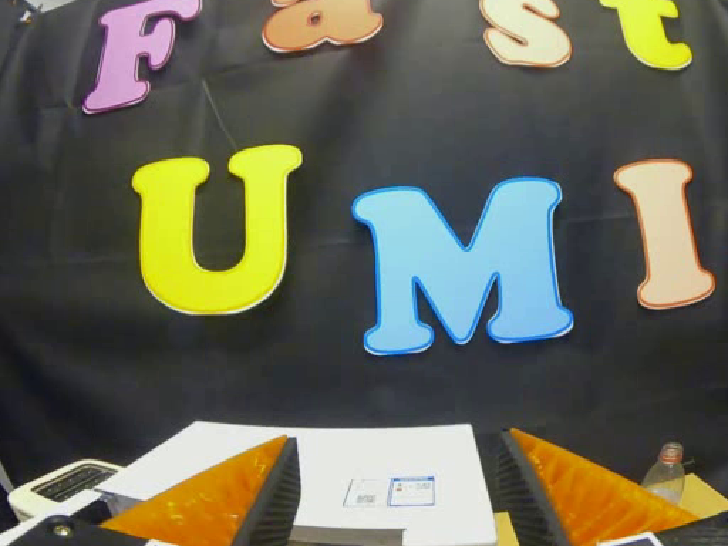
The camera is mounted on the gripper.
depth of the surface at (711,383) (cm) ... 63
closest to lens, the surface at (14,196) or the microwave @ (401,489) ... microwave @ (401,489)
the surface at (359,283) camera range (cm) ... 73
farther of the surface at (317,535) and the surface at (368,357) ... surface at (368,357)
the surface at (185,455) camera depth (cm) ... 51
point-to-point distance the microwave @ (401,489)–the surface at (14,196) (cm) ... 90
the surface at (704,346) range from camera (cm) ... 64
